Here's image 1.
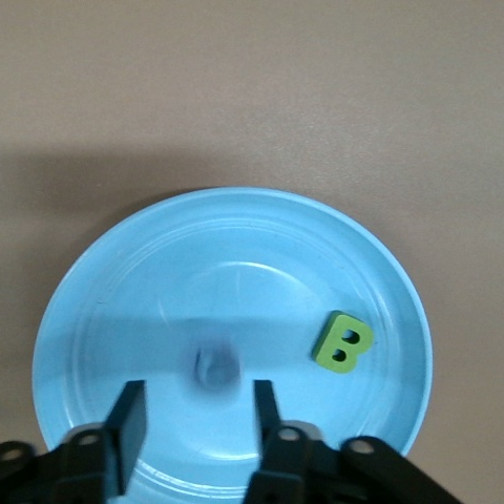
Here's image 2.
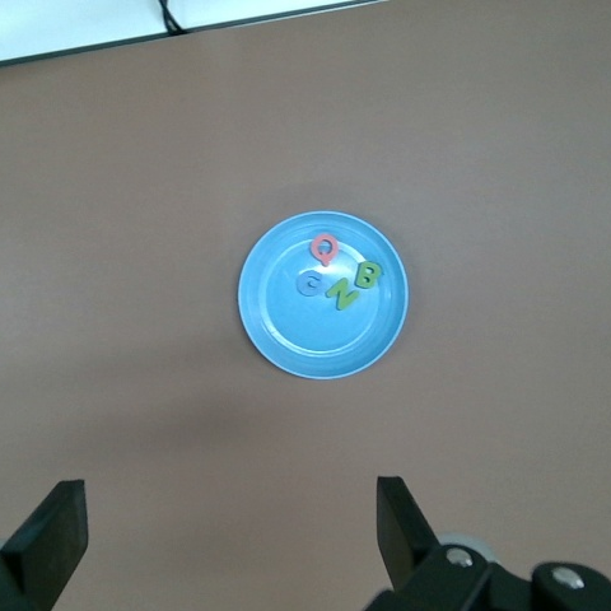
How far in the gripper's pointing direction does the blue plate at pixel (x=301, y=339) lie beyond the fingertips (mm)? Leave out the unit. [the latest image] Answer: 435
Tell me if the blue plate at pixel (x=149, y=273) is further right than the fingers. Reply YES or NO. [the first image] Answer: NO
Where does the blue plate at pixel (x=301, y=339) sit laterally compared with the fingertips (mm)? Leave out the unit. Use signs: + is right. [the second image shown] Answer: 60
